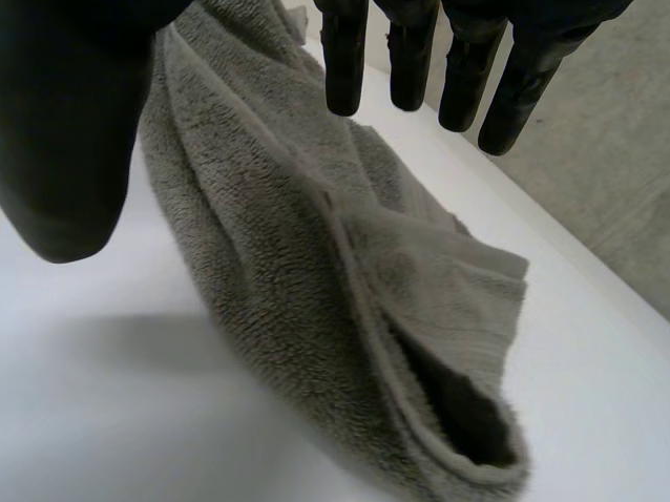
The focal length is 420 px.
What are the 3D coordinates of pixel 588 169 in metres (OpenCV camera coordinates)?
(0.393, -0.126, 0.638)

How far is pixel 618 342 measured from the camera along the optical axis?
1.279ft

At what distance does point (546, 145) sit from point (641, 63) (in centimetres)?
16.0

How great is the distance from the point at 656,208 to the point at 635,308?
0.157m

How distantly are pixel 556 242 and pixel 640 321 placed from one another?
0.134 m

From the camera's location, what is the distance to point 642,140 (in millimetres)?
587

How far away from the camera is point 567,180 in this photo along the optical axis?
0.660 metres

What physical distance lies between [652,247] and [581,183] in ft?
0.446

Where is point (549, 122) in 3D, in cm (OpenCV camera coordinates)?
(35.7, -21.4, 68.4)

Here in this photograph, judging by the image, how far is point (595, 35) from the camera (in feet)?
2.086

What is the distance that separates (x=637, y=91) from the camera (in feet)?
1.947

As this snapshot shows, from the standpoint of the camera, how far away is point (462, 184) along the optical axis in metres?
0.521

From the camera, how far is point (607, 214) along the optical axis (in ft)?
2.023

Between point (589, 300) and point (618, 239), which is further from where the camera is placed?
point (618, 239)

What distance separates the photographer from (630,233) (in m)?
0.594

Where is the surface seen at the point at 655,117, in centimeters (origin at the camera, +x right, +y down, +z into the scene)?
(45.0, -18.8, 57.7)

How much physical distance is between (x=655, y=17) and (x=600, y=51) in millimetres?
71

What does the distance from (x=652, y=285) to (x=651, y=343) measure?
0.566ft

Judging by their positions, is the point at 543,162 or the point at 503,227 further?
the point at 543,162

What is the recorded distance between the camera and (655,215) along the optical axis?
0.573m
